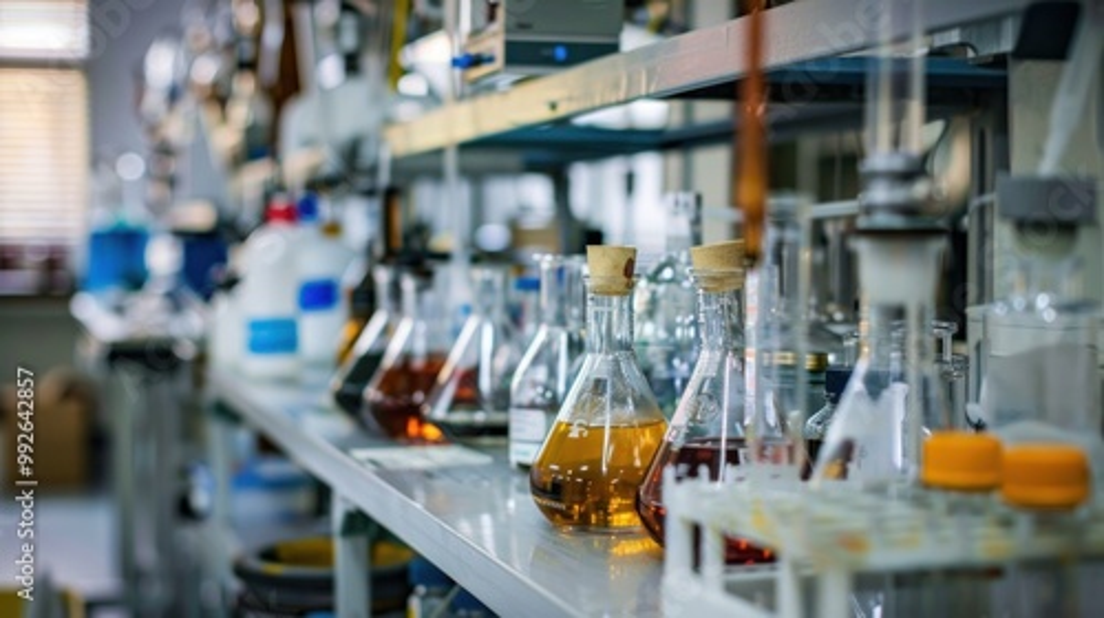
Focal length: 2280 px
Distance of the erlenmeyer flask seen at column 709, row 396 relative to the yellow bottle cap seen at column 961, row 462? Tell me briefly.
approx 0.29 metres
Distance of the white plastic bottle seen at column 270, row 296 relative to the surface at column 272, row 40? Tell me briefly.
approx 1.14 metres
Distance of the surface at column 1067, row 405 relative to the surface at column 608, row 290? Tell me briefly.
approx 0.37 metres
Say the depth of the white plastic bottle seen at column 270, row 296. Tell me briefly.
Roughly 2.98 metres.
depth from camera for the erlenmeyer flask seen at column 709, row 396
Answer in a sentence.
I'd say 1.38 metres.
